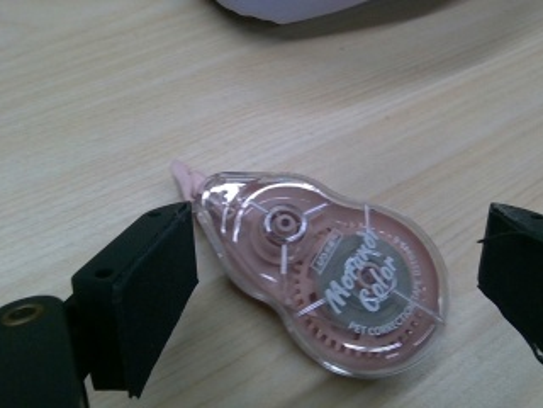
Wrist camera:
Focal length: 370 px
Input: From the camera's point of view, is the spot at pixel [116, 266] or the spot at pixel [11, 277] farther away?
Output: It would be the spot at pixel [11, 277].
Input: What's the range from the camera to the correction tape dispenser located at [328, 276]?
Output: Depth: 4.2 inches.
Input: Tell me the distance from the viewpoint to the spot at pixel [214, 381].
Output: Looks like 4.1 inches.
Input: The spot at pixel [43, 255] is how far from the camera?
Output: Approximately 4.6 inches.
Input: What's the distance to the spot at pixel [403, 226] from the camera position?
Output: Roughly 4.6 inches.
Input: Where along the depth axis is the spot at pixel [258, 223], counting from the camera?
Output: 4.5 inches from the camera.
